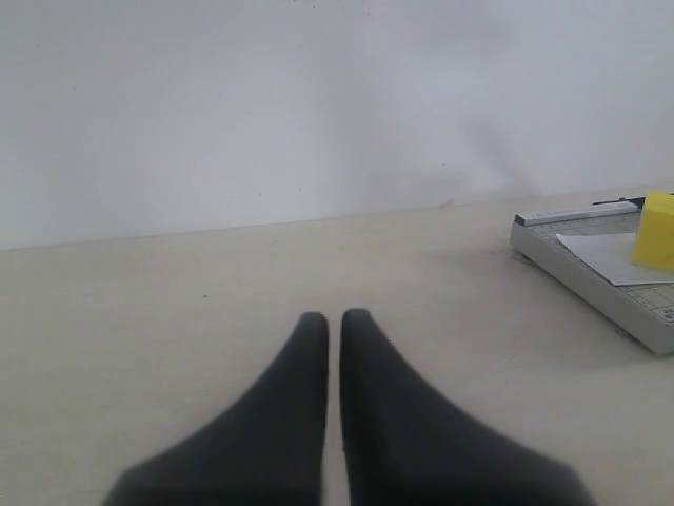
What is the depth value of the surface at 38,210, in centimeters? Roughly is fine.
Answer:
59 cm.
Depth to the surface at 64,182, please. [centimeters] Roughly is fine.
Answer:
Around 59 cm.
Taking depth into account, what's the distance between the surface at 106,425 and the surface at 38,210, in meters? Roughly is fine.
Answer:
Around 0.33 m, point to point.
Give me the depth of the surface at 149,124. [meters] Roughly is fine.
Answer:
I'd say 0.58 m.
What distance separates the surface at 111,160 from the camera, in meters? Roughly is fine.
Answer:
About 0.59 m.
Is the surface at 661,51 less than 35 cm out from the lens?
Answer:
No
